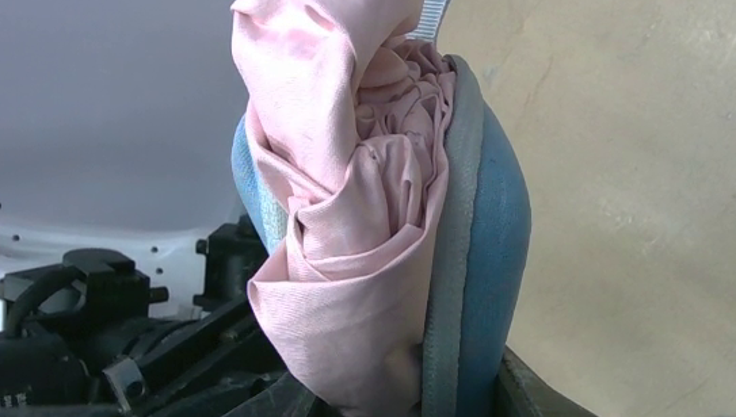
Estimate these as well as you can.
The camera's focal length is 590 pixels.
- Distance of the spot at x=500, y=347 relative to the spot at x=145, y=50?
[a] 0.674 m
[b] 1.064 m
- a
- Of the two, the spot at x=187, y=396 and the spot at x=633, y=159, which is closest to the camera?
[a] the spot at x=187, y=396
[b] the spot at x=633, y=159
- a
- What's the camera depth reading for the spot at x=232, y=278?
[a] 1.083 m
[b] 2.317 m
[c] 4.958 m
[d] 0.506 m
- d
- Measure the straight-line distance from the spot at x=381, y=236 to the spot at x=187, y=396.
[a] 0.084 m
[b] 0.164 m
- b
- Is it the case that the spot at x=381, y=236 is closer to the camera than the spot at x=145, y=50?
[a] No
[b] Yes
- b
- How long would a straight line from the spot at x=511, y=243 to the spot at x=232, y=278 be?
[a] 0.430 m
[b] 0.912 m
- a
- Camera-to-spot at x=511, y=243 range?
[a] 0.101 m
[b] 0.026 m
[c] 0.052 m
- a
